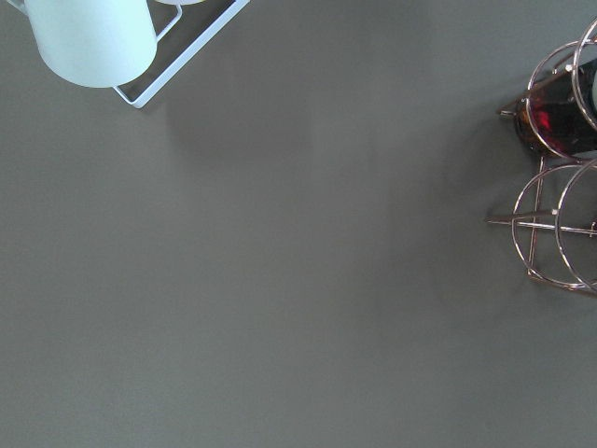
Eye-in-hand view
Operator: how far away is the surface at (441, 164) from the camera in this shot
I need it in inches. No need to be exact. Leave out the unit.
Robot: 14
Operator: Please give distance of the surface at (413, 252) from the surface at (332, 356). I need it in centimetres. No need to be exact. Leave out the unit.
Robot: 11
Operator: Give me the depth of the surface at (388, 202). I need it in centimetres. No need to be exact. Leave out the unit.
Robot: 37
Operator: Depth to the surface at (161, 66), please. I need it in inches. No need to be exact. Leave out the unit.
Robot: 15
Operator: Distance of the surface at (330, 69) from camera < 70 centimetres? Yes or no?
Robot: Yes
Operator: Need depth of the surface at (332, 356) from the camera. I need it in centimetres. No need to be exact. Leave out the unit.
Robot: 37
